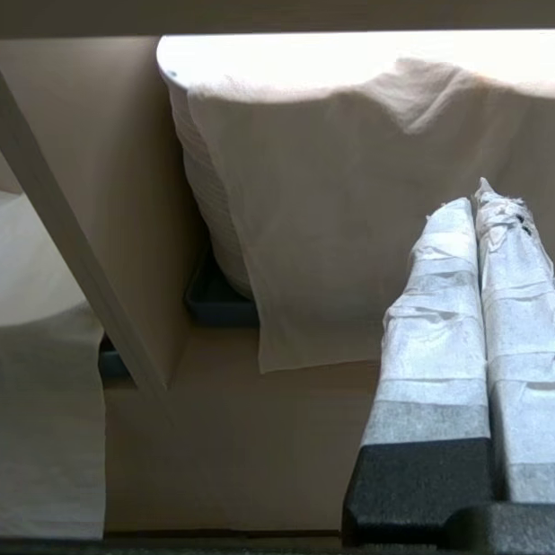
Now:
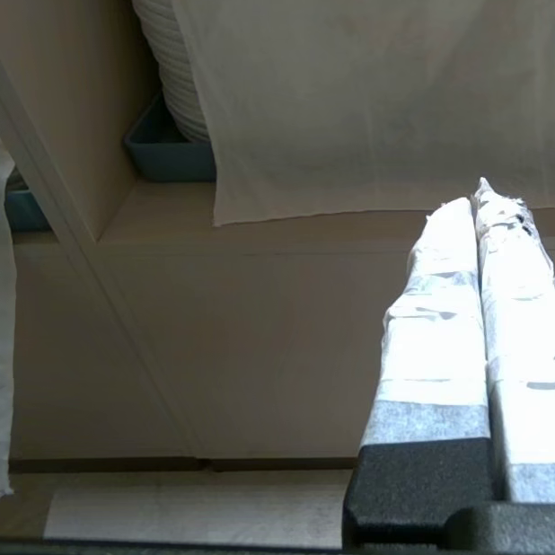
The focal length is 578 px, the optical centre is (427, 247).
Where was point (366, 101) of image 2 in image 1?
[380, 275]
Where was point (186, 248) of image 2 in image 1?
[239, 392]
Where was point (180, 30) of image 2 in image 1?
[234, 225]
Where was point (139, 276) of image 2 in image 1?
[200, 410]
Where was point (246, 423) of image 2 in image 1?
[279, 506]
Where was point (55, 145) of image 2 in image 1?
[141, 326]
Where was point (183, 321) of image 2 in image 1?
[233, 438]
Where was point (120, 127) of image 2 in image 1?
[183, 289]
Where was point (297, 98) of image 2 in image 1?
[326, 274]
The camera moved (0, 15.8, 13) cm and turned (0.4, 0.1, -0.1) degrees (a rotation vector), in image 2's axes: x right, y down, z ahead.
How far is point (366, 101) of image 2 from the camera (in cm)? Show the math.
Match in image 1: (380, 275)
Lens distortion: small
With the camera's turn undone = (380, 275) rotated by (-0.4, -0.1, 0.1) degrees = (379, 279)
Shift in y = 279 − 101 = 178 px
Pixels from centre = 279 − 247 = 32 px
Depth = (focal length × move down − pixels from centre × move ahead) ÷ shift = (578 × 15.8 − 32 × 13) ÷ 178 = (9132.4 − 416) ÷ 178 = 8716.4 ÷ 178 = 49.0 cm
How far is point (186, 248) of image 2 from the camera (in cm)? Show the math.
Match in image 1: (239, 392)
Lens distortion: small
With the camera's turn undone = (239, 392) rotated by (-0.4, -0.1, 0.1) degrees = (237, 396)
Shift in y = 396 − 248 = 148 px
Pixels from centre = 396 − 247 = 149 px
Depth = (focal length × move down − pixels from centre × move ahead) ÷ shift = (578 × 15.8 − 149 × 13) ÷ 148 = (9132.4 − 1937) ÷ 148 = 7195.4 ÷ 148 = 48.6 cm
